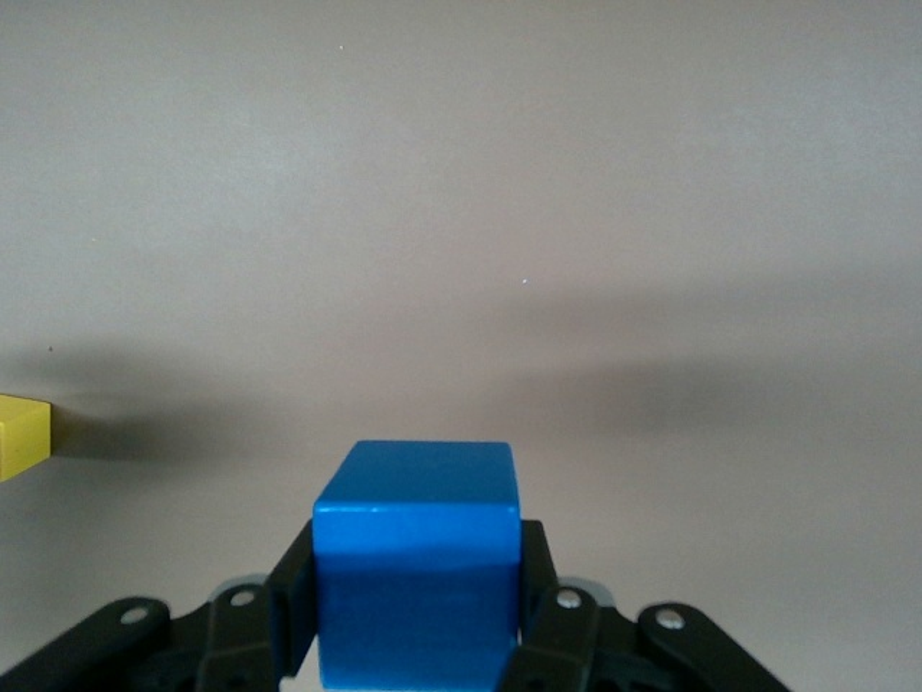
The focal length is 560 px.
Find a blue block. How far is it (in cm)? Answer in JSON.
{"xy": [418, 522], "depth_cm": 13.2}
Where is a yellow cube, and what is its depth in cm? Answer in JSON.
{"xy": [23, 417], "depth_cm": 43.3}
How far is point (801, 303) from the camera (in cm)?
42.5
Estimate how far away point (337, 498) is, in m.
0.135
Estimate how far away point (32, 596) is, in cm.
50.0
